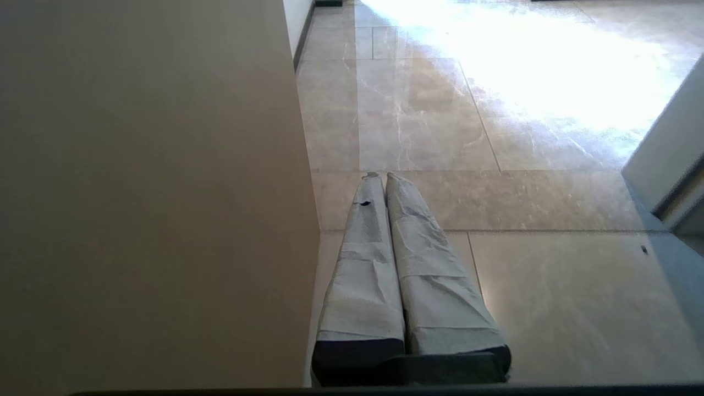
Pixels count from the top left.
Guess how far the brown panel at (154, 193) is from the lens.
Roughly 23.7 cm.
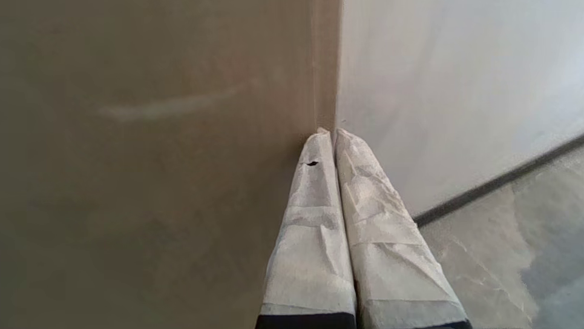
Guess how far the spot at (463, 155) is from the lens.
Roughly 65.0 cm.
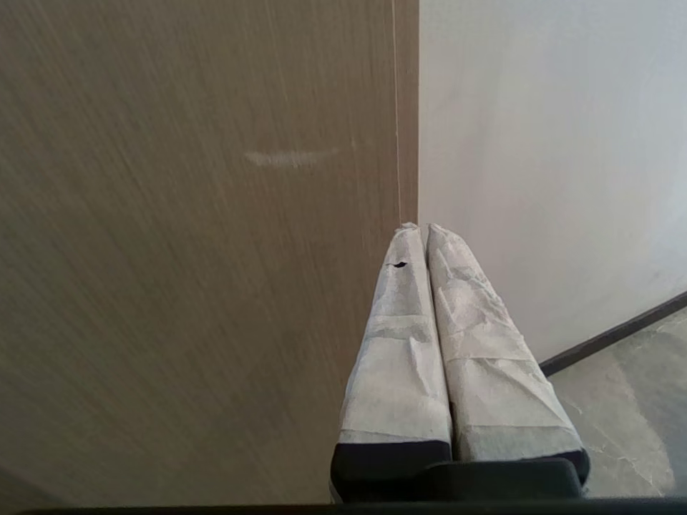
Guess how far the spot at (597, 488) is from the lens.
Roughly 69.5 cm.
